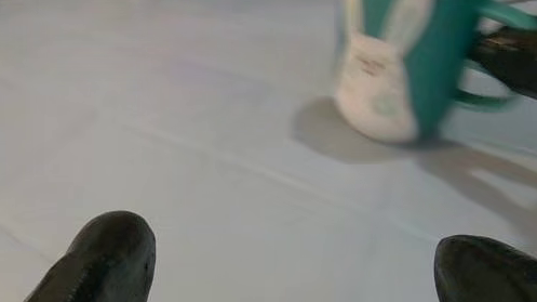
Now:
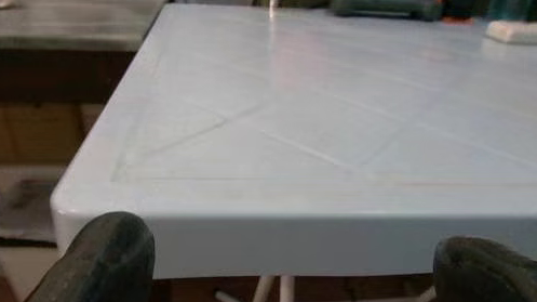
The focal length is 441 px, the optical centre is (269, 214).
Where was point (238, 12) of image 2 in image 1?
[65, 4]
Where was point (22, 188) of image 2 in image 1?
out of view
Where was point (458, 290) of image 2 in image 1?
on the gripper
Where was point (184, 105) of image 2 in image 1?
out of view
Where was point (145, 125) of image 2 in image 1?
out of view
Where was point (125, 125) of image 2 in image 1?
out of view
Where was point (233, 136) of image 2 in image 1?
out of view
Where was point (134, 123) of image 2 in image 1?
out of view
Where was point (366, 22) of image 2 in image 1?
out of view
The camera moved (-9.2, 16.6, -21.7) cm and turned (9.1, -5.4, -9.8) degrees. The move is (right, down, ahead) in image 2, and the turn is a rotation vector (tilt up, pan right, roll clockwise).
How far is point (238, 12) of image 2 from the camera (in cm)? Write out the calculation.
In image 1: (65, 4)
Lens distortion: small
Corrected for the turn = (65, 4) rotated by (-9.1, 5.4, 9.8) degrees = (153, 65)
Shift in x = 153 - 238 = -85 px
Pixels from centre = 153 - 269 = -116 px
Depth = (focal length * move right - pixels from centre * move ahead) / shift = (441 * (-9.2) - (-116) * (-21.7)) / (-85) = (-4057.2 - 2517.2) / (-85) = -6574.4 / (-85) = 77.3 cm
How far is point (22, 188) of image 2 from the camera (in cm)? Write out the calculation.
In image 1: out of view, so can't triangulate
Estimated depth ~ 108.1 cm
